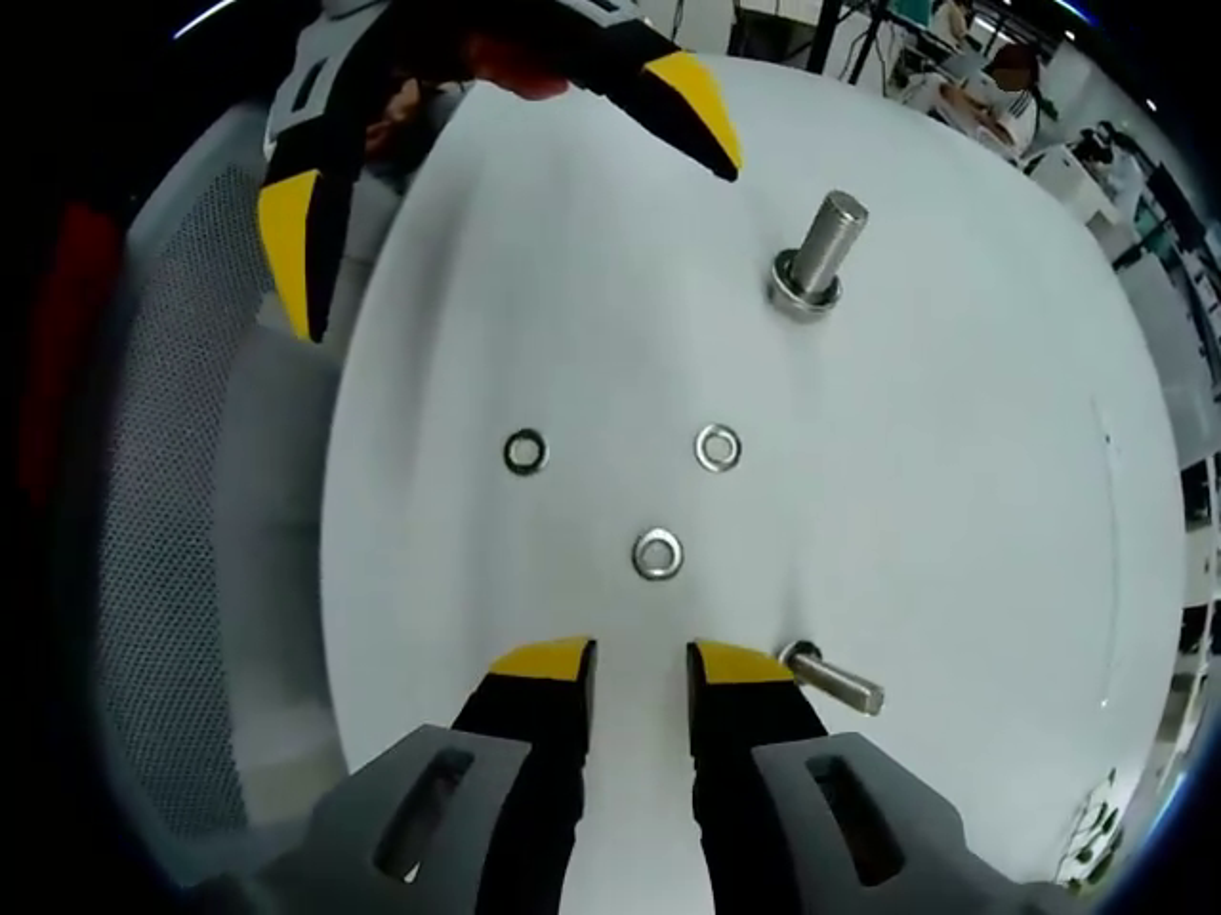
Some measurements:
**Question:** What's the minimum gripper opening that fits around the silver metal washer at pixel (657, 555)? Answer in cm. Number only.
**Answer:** 1.9

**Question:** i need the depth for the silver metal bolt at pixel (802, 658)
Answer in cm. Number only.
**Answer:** 13.0

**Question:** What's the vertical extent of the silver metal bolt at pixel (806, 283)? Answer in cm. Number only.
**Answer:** 6.6

